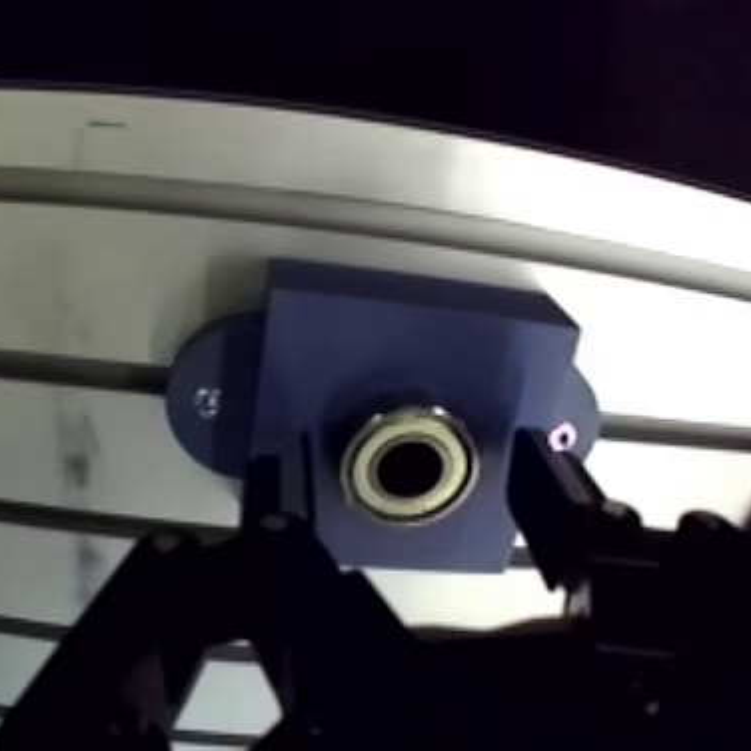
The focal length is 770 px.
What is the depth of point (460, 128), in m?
0.177
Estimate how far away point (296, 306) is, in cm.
17.0
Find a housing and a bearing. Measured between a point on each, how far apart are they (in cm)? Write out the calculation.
Housing: at (406, 356), depth ≈ 17.5 cm
Bearing: at (368, 470), depth ≈ 17.8 cm
Offset in the image plane ≈ 2.8 cm
Depth offset = 17.8 - 17.5 = 0.3 cm
Distance = √(offset in the image plane² + depth offset²) = √(2.8² + 0.3²) = 2.8 cm
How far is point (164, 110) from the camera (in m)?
0.172
